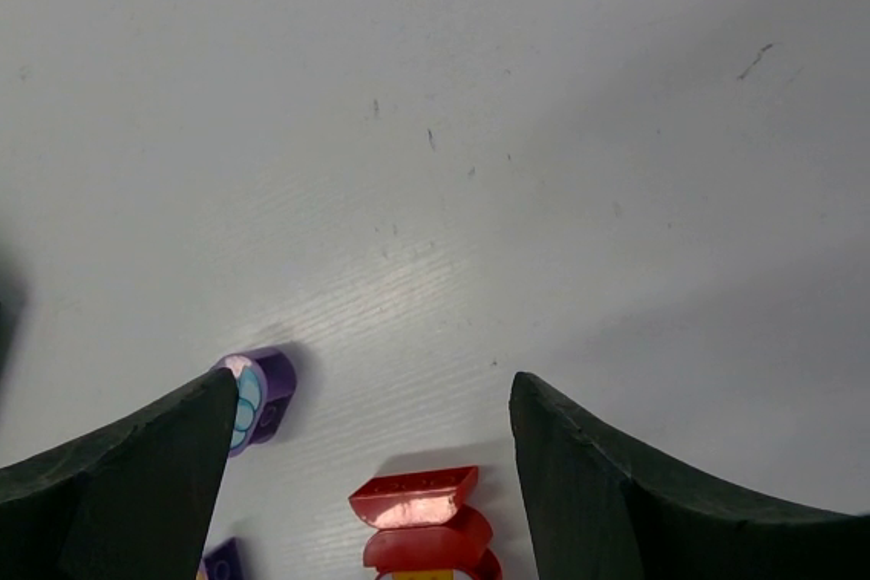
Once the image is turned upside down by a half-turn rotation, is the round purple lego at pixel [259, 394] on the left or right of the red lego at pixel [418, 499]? Right.
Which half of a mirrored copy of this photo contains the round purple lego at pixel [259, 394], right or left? Right.
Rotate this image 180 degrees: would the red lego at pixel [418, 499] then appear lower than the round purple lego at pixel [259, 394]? No.
